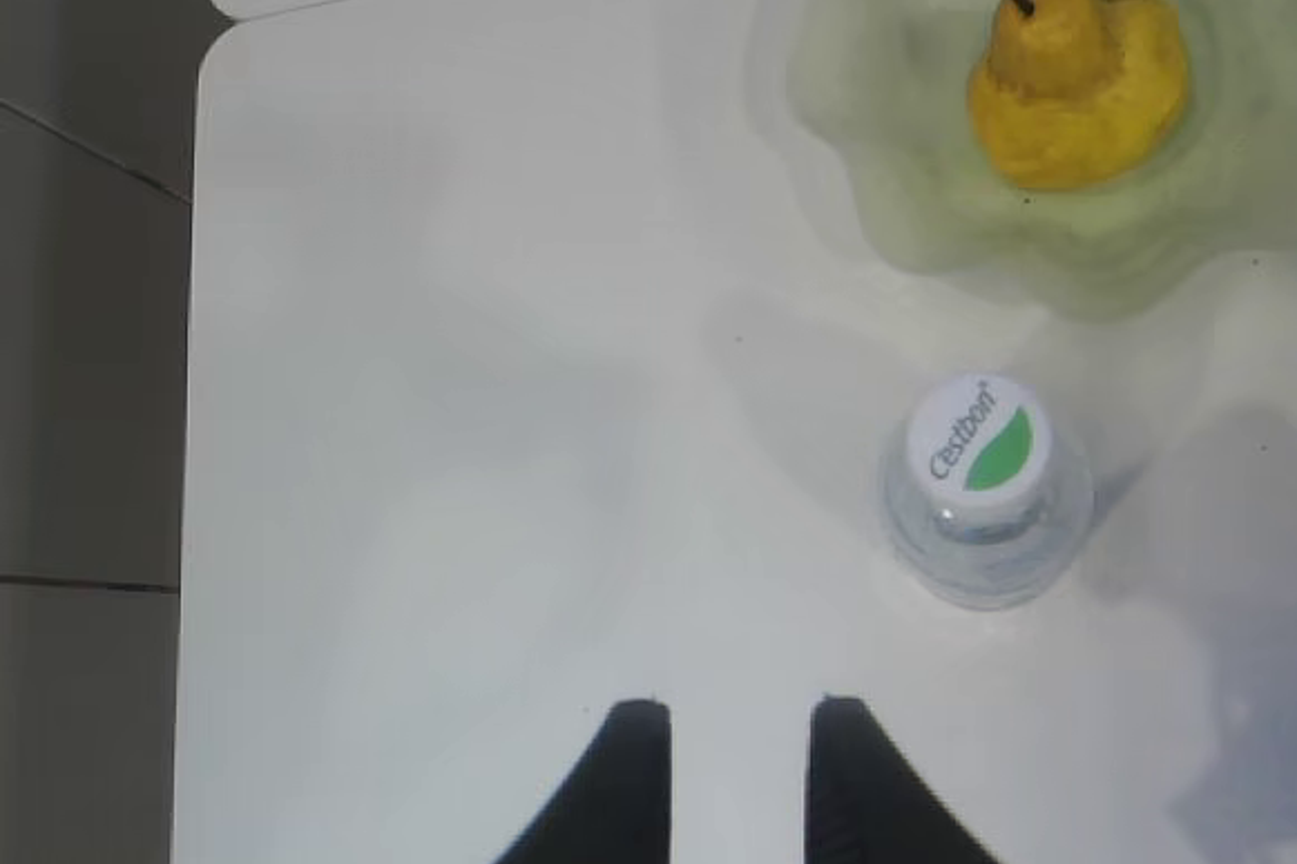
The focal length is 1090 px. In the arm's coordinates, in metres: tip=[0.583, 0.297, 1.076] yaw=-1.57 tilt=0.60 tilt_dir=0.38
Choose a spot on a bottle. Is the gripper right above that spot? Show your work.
Bottle: at (990, 492)
Where the gripper would land: (922, 723)
Offset right in the picture ≈ 0.028 m
Offset up in the picture ≈ 0.054 m
Picture right, in the arm's axes = (cos(yaw), sin(yaw)) = (cos(-1.57), sin(-1.57)) = (0.001, -1.000)
Picture up, in the arm's axes = (-sin(yaw), cos(yaw)) = (1.000, 0.001)
Move = offset right × picture right + offset up × picture up = 0.028 × (0.001, -1.000) + 0.054 × (1.000, 0.001) = (0.054, -0.028) m
Target = tip + move = (0.583, 0.297) + (0.054, -0.028) = (0.637, 0.269) m
Length of the move = √(0.054² + (-0.028)²) = 0.061 m
Lined up (within 0.02 m)? 0.061 ≥ 0.02, so no
